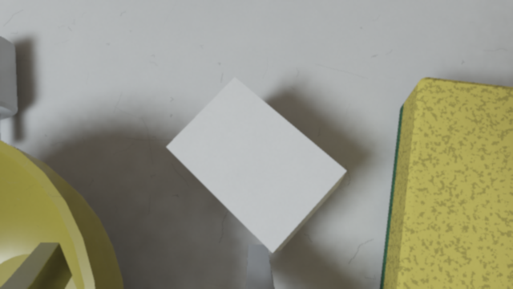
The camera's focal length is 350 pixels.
How do I get my jaws over to the block at pixel column 257, row 164? Need all three directions. Reply in plain English.
=> You'd move 1.5 inches to the right, 1.5 inches up and 0.4 inches forward.
How far should the end effector advance along its axis to be level with point column 284, row 60? Reply in plain English.
=> 3.1 inches forward.
Distance of the sponge at pixel column 451, row 189 from the gripper fingertips? Reply in plain English.
=> The sponge at pixel column 451, row 189 is 4.4 inches away.
Checking alignment with point column 6, row 34: does the arm go left or right? Reply in plain English.
=> Left, I think.
Is point column 284, row 60 further left than the gripper is? Yes or no?
=> no
sideways move needed to align with point column 203, row 230? Reply in plain English.
=> 0.6 inches to the right.
How far should the end effector advance along its axis to be level with point column 6, row 34? Reply in plain English.
=> Close to 4.4 inches.
